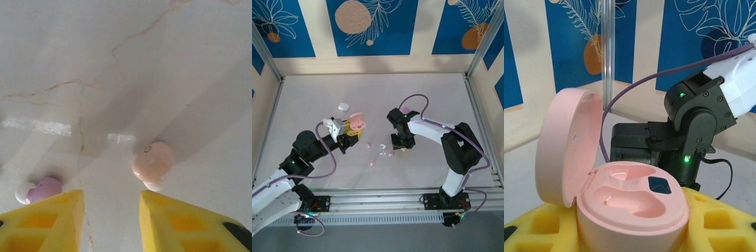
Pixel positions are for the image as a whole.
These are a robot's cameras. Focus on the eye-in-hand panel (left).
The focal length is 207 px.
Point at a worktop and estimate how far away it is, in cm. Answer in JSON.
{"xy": [162, 63], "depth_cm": 8.6}
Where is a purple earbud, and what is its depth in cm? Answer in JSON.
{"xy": [44, 189], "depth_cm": 11.0}
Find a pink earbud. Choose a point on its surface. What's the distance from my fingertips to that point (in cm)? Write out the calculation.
Where the fingertips would meet: pixel (111, 199), depth ≈ 9.4 cm
Pink earbud: pixel (153, 163), depth ≈ 10.3 cm
Forward = object depth − fingertip depth = 10.3 − 9.4 = 0.9 cm
Right of the fingertips ≈ 2.1 cm
Down from the fingertips ≈ -1.5 cm
Total distance = √(forward² + right² + down²) = √(0.9² + 2.1² + (-1.5)²) = 2.7 cm
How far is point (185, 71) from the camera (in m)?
0.086
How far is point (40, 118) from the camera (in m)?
0.102
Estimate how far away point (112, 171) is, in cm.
11.3
